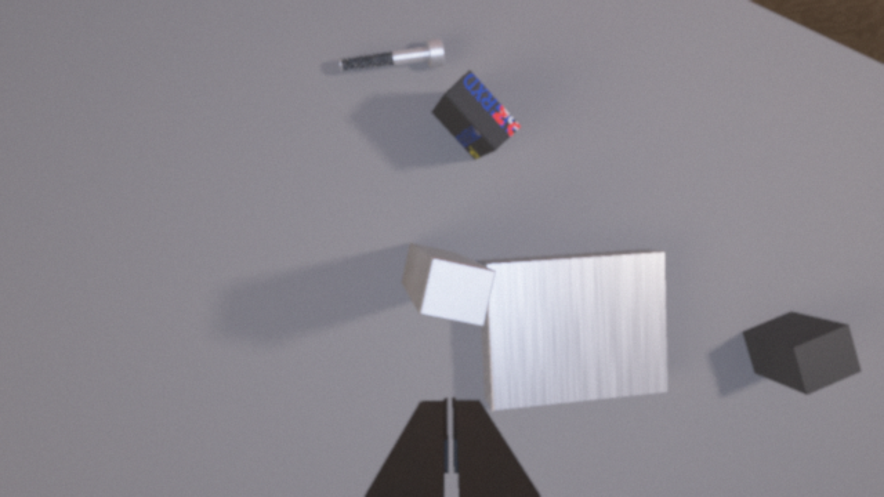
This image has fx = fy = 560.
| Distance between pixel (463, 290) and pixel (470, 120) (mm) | 90 millimeters |
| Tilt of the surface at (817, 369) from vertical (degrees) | 90° |
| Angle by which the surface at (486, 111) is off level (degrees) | 0° |
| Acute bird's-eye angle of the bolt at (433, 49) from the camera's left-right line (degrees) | 9° |
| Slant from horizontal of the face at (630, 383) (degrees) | 0° |
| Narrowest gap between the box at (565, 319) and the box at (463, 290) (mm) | 14 millimeters |
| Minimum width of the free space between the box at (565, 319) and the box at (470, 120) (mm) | 57 millimeters |
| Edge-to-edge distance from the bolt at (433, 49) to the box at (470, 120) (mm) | 14 millimeters |
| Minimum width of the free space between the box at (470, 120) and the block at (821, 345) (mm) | 197 millimeters |
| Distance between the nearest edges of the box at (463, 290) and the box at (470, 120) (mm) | 54 millimeters |
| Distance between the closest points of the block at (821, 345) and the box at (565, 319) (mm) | 63 millimeters |
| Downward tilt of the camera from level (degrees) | 81° |
